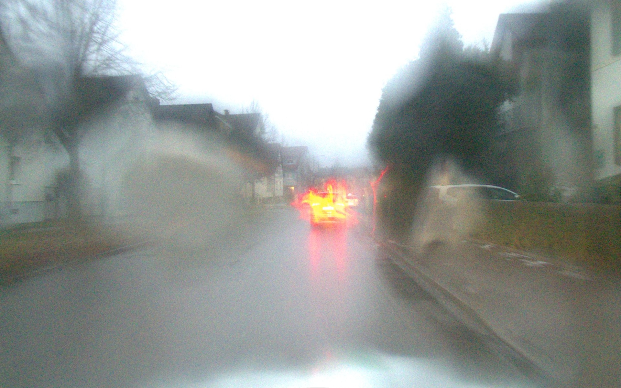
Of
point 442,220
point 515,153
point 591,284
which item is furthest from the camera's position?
point 515,153

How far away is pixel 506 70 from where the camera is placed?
21.3 m

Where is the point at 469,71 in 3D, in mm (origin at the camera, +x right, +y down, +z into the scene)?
(6209, -4587, 21081)

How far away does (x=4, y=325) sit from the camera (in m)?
6.13

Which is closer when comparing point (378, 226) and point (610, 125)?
point (610, 125)

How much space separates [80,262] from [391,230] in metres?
11.9

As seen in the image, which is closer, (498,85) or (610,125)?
(610,125)

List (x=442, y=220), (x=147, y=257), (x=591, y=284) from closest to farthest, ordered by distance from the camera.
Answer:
(x=591, y=284)
(x=147, y=257)
(x=442, y=220)

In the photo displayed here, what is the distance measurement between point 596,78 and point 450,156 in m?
6.73

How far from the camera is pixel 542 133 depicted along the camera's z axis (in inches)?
882

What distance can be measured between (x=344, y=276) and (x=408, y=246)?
5.37 meters

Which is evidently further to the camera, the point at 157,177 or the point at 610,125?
the point at 157,177

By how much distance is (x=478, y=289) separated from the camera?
7.62 metres

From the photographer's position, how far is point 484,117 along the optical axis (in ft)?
69.5

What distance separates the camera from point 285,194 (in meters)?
64.8

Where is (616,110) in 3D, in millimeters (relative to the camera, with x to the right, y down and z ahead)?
(8475, -2154, 14719)

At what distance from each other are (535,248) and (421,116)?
1119cm

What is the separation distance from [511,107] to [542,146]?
4877 millimetres

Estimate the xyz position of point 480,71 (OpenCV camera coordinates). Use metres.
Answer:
(6.64, -4.60, 21.05)

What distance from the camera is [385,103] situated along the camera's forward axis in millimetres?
23561

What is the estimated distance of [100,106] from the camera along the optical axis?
20256mm

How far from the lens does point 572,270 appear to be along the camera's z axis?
8.87m

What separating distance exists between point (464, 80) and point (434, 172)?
443 centimetres
